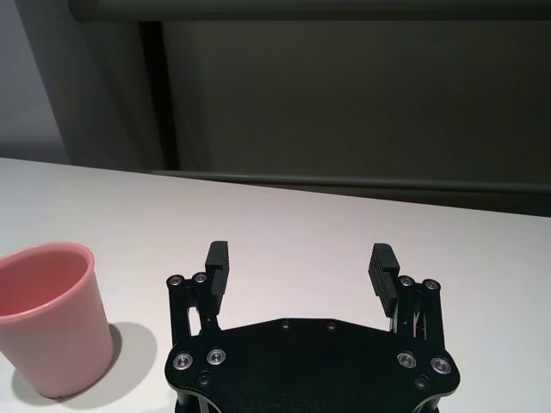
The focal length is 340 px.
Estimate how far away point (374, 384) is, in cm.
9.7
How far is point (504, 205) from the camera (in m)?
0.836
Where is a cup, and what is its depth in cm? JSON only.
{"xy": [56, 340], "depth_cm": 19.5}
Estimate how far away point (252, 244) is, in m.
0.365
